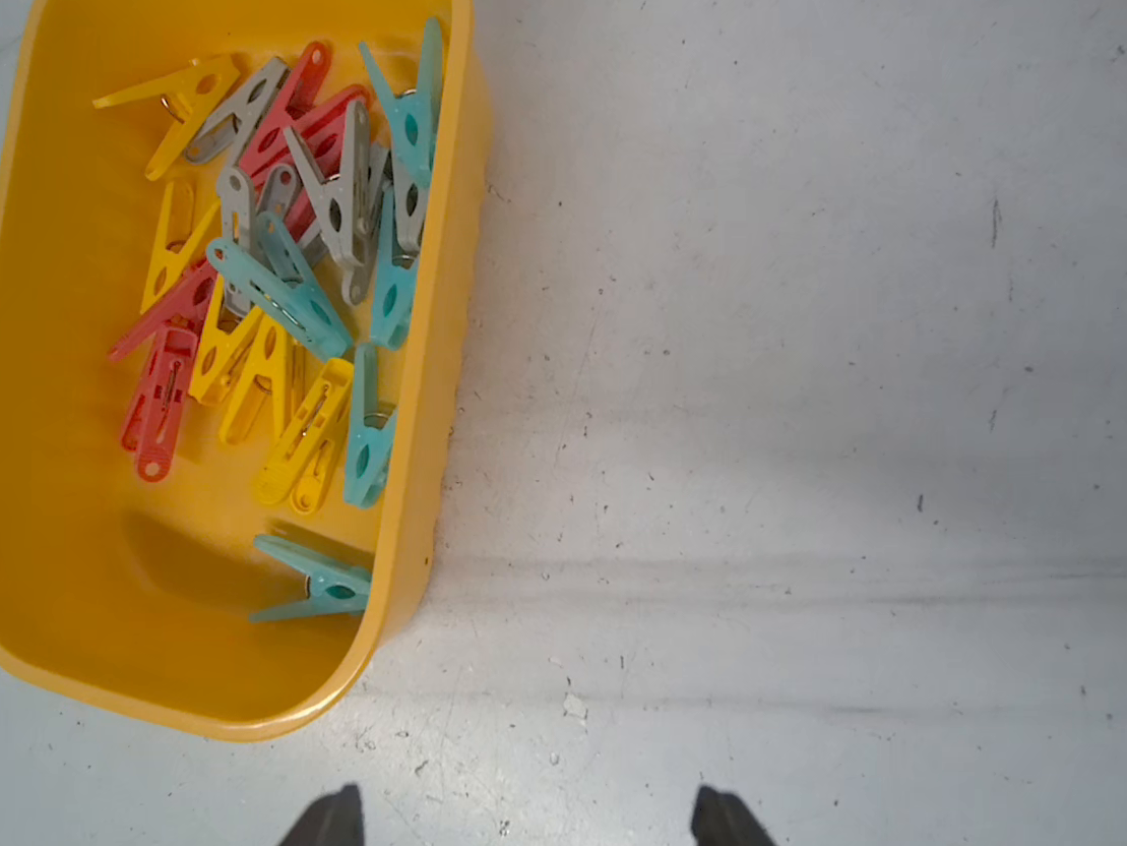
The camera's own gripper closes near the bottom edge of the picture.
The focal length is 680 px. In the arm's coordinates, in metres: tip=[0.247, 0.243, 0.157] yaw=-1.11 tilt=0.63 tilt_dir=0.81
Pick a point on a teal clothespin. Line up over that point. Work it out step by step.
Teal clothespin: at (372, 439)
Spot straight below the gripper: (634, 656)
Error right in the image ≈ -0.093 m
Error up in the image ≈ 0.070 m
Image right, in the arm's axes = (cos(yaw), sin(yaw)) = (cos(-1.11), sin(-1.11)) = (0.445, -0.896)
Image up, in the arm's axes = (-sin(yaw), cos(yaw)) = (0.896, 0.445)
Move = error right × image right + error up × image up = -0.093 × (0.445, -0.896) + 0.070 × (0.896, 0.445) = (0.021, 0.114) m
Target = tip + move = (0.247, 0.243) + (0.021, 0.114) = (0.268, 0.357) m
Distance to move = √(0.021² + 0.114²) = 0.116 m
Lined up to begin with (within 0.02 m)? 0.116 ≥ 0.02, so no
